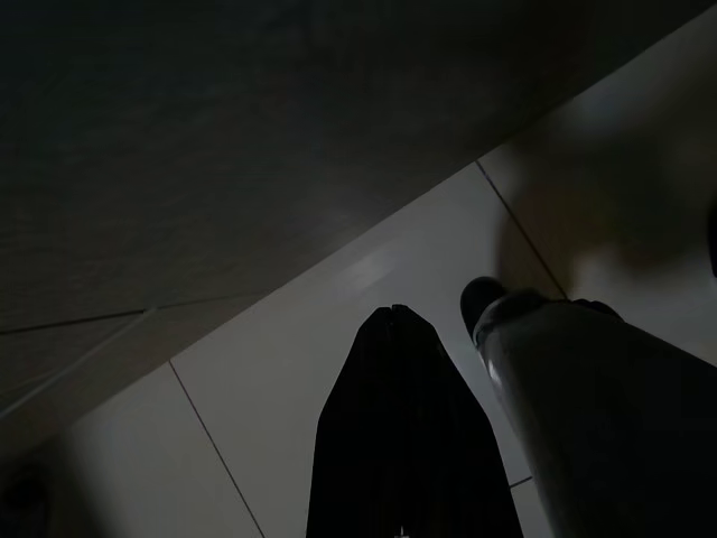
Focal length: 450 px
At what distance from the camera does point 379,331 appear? Approximately 0.092m.
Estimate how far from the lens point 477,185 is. I'd estimate 0.609m.
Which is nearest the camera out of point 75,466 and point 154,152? Point 154,152 is closer to the camera.
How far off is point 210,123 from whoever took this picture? Point 210,123 sits about 0.178m away.
